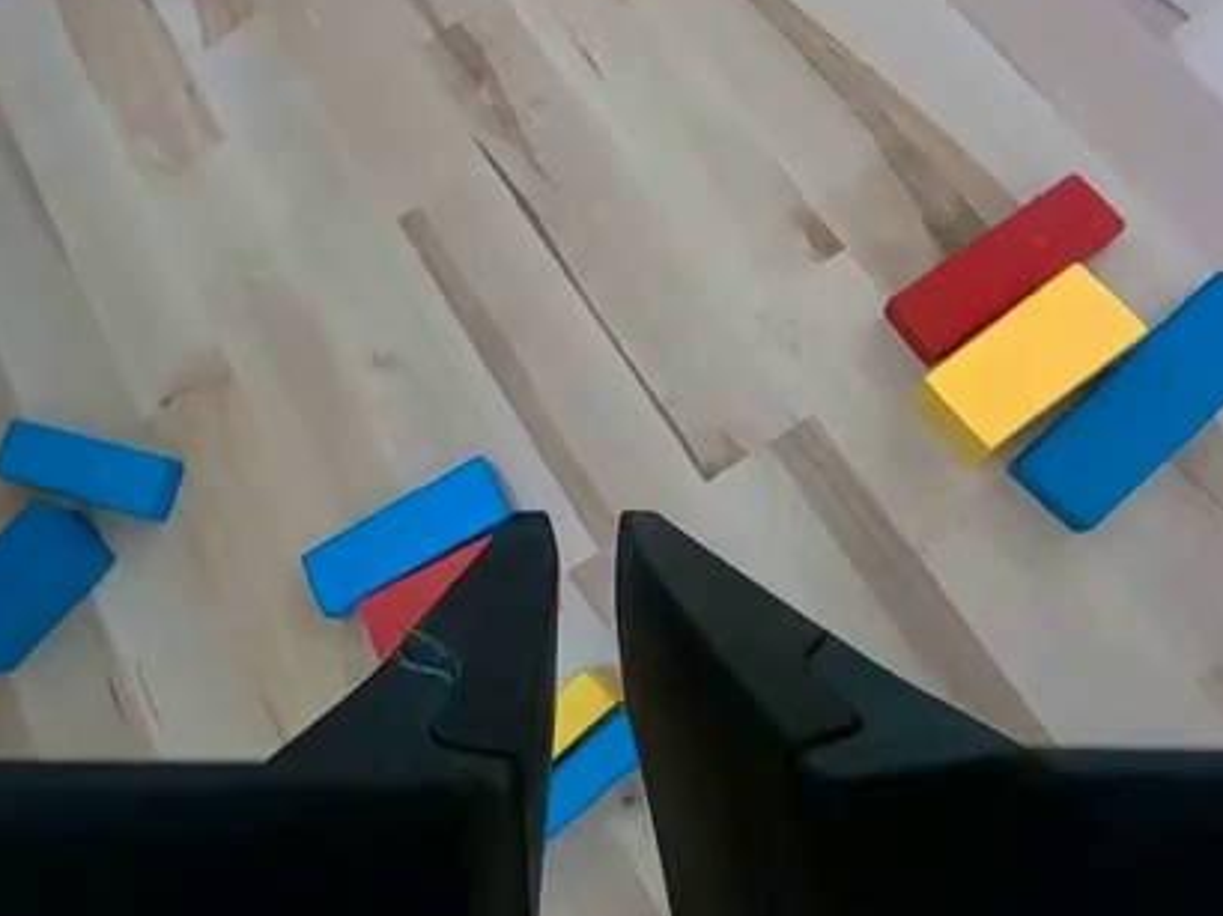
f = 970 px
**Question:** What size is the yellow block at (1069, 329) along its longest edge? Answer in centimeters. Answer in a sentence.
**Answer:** Tip to tip, the yellow block at (1069, 329) measures about 6.4 cm.

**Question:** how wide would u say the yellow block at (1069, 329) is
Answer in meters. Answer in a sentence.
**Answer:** The estimated width of the yellow block at (1069, 329) is 0.029 m.

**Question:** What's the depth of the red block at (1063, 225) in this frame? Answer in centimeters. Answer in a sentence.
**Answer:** The camera is separated from the red block at (1063, 225) by 31.8 cm.

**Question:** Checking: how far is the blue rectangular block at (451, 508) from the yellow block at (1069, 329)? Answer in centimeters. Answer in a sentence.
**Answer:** The yellow block at (1069, 329) lies at a distance from the blue rectangular block at (451, 508) of about 20.5 cm.

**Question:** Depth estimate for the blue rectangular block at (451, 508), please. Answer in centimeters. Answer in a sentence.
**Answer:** The depth of the blue rectangular block at (451, 508) is 33.8 cm.

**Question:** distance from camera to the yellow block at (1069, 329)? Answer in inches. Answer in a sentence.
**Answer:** The estimated depth of the yellow block at (1069, 329) from the camera is 11.6 in.

